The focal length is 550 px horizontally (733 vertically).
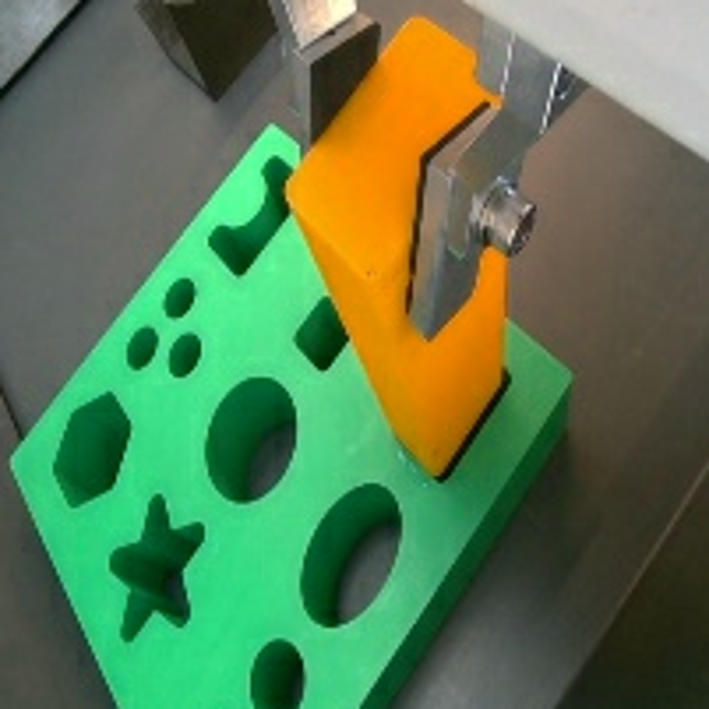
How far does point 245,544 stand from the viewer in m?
0.271

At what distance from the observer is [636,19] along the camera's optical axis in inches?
2.51

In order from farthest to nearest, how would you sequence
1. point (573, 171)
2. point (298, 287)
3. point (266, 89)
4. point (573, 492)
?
point (266, 89), point (573, 171), point (298, 287), point (573, 492)

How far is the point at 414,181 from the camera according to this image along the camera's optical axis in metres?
0.128

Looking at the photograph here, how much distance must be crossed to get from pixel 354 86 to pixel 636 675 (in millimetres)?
230

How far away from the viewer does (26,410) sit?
1.347ft

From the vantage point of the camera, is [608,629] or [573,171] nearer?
[608,629]

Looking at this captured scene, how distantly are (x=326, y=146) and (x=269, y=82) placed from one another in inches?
13.97

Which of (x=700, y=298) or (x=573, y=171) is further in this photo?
(x=573, y=171)

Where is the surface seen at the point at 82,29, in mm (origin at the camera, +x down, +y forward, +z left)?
(-253, 568, 283)

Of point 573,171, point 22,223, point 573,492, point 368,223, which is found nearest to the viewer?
point 368,223

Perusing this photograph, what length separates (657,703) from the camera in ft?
0.791

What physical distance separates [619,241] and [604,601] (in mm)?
155

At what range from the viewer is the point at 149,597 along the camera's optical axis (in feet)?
0.962

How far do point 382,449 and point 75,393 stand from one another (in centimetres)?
19.7

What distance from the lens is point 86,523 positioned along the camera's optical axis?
301mm

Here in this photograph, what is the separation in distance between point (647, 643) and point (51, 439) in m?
0.331

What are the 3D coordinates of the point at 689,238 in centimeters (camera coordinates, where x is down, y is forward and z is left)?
(-4.9, 31.2, -18.9)

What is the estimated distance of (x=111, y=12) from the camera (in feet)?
1.851

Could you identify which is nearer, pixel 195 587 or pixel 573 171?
pixel 195 587

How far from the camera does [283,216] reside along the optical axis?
1.236ft

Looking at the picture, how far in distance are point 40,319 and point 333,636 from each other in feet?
1.095

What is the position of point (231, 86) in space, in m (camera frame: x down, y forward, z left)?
(-0.172, 0.471, 0.106)
